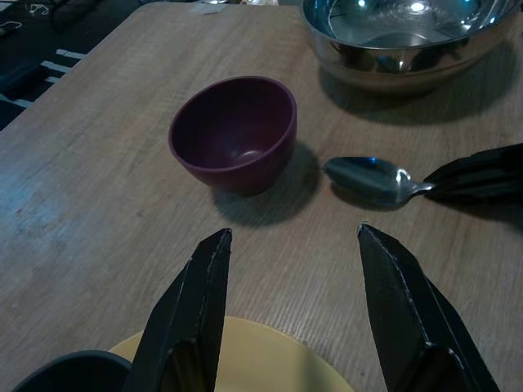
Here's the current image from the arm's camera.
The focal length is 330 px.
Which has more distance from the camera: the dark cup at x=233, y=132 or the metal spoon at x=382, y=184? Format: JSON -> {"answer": "dark cup"}
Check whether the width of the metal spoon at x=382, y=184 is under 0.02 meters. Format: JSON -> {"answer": false}
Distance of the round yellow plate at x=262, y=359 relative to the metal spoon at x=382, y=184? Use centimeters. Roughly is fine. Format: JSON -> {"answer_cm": 16}
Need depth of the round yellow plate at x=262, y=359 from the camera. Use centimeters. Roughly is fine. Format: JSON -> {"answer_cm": 20}
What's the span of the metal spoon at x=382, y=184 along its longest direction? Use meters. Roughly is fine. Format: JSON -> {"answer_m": 0.07}
